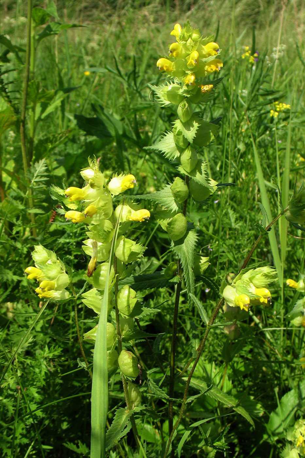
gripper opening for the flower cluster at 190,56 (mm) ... 33
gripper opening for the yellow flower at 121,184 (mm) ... 8
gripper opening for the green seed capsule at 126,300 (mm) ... 10
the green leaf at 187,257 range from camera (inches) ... 10.7
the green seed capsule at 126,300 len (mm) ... 16
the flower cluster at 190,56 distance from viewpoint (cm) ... 26.4
